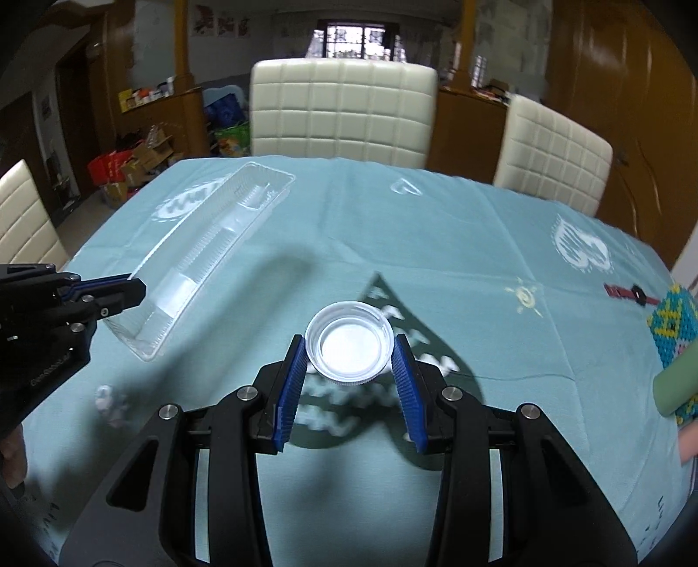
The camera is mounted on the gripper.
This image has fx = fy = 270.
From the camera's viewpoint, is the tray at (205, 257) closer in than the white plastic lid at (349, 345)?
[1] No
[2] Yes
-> [1] No
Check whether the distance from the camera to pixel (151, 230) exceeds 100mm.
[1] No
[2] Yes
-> [2] Yes
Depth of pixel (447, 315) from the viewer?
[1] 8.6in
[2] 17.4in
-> [1] 8.6in
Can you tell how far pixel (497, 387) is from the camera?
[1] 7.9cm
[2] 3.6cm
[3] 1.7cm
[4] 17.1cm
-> [4] 17.1cm
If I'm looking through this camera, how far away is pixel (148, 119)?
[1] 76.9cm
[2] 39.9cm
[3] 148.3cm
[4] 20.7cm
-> [3] 148.3cm
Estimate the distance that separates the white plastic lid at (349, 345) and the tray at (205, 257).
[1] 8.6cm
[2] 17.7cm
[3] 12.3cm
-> [3] 12.3cm
